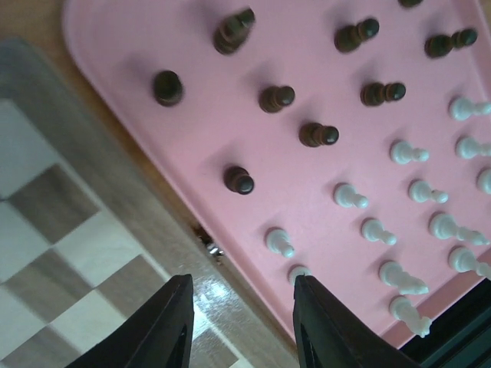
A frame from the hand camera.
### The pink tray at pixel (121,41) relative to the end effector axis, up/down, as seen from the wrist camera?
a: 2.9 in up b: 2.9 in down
a

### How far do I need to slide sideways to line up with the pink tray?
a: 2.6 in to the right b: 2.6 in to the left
b

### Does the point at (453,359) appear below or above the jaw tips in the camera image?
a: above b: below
b

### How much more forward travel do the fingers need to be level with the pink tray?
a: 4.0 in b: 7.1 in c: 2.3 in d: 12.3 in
a

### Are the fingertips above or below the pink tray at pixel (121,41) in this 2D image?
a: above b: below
b

